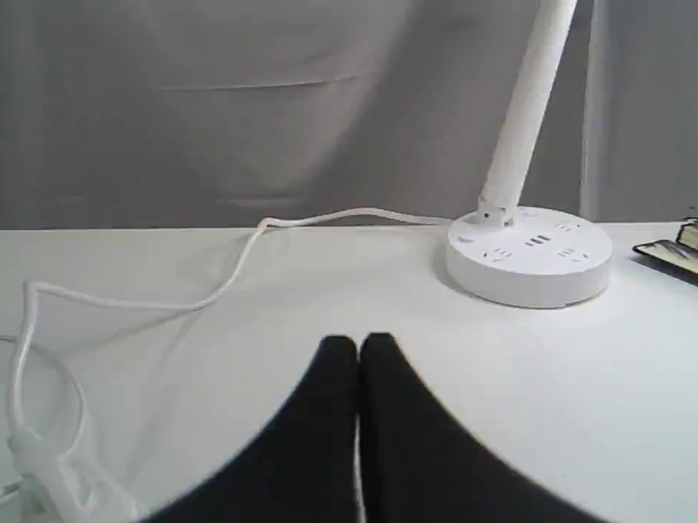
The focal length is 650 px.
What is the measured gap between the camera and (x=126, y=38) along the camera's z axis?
1408mm

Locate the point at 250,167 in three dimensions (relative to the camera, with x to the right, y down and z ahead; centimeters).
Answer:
(-22.8, -21.8, 150.3)

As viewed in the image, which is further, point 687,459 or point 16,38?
point 16,38

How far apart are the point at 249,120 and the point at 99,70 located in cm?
34.8

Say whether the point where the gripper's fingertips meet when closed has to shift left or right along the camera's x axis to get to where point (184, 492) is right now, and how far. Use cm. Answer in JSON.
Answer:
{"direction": "left", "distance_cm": 9.5}

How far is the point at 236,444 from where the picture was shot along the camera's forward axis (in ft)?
1.36

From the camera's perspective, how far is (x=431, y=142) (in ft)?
4.70

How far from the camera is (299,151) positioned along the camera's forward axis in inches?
58.09

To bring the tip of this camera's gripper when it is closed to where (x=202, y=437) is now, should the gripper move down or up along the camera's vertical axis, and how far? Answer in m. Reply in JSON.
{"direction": "down", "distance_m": 0.088}

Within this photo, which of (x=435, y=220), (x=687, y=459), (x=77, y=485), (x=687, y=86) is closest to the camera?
(x=77, y=485)

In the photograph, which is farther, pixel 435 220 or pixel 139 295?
pixel 435 220

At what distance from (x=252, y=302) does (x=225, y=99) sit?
980 millimetres

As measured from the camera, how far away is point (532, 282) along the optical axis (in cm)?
53.8

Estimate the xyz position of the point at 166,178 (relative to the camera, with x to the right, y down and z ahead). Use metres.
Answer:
(-0.430, -0.196, 1.535)

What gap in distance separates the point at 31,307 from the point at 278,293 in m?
0.20

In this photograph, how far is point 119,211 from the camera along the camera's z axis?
1585 mm

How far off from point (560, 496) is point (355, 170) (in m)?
1.16

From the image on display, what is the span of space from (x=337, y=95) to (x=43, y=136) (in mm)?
697

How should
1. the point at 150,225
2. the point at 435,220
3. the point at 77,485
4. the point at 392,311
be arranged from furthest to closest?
1. the point at 150,225
2. the point at 435,220
3. the point at 392,311
4. the point at 77,485

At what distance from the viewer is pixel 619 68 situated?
4.403ft

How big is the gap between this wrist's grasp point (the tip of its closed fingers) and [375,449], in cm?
4.0

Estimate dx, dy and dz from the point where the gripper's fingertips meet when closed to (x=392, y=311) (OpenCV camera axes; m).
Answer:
(0.035, 0.020, 0.428)

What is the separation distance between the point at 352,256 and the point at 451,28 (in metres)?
0.86

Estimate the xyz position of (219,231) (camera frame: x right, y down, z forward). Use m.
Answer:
(-0.140, -0.033, 0.706)

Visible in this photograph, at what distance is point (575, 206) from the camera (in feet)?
4.78

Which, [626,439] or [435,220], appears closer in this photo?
[626,439]

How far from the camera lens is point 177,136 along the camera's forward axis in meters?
1.49
